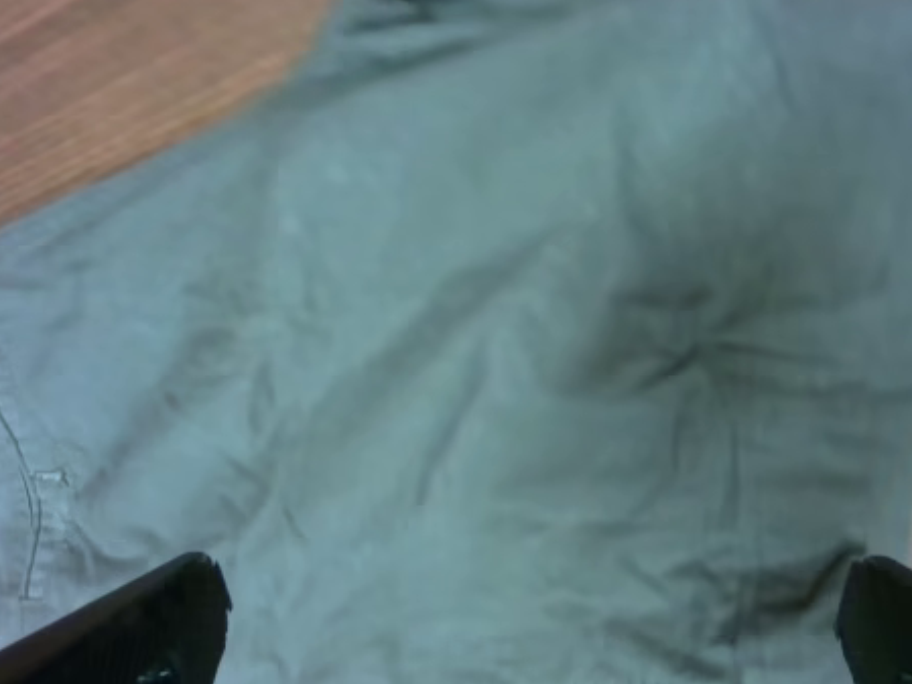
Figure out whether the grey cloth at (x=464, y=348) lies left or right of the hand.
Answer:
Left
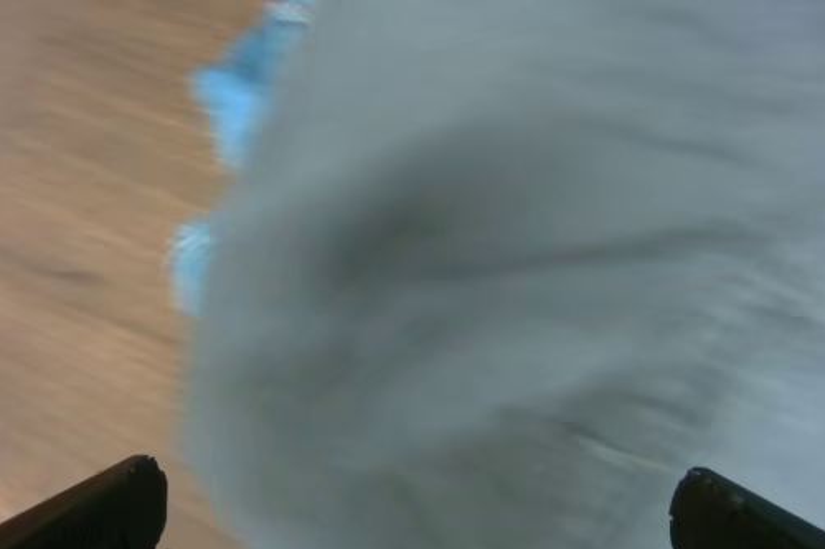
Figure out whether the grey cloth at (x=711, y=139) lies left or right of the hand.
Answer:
Right
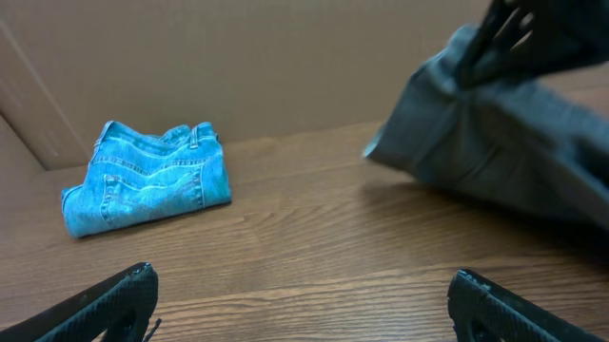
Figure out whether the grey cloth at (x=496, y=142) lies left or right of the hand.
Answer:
Right
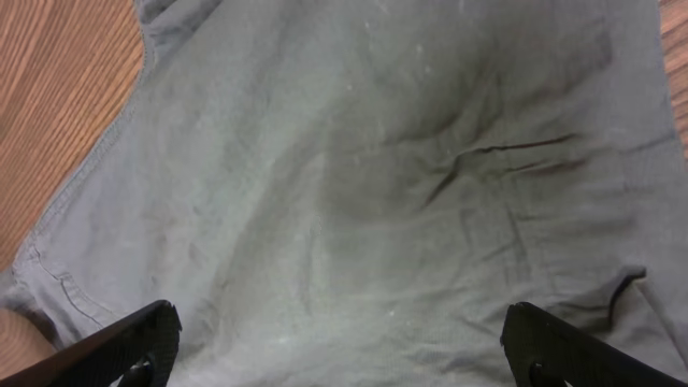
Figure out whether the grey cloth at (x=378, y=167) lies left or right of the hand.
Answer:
Right
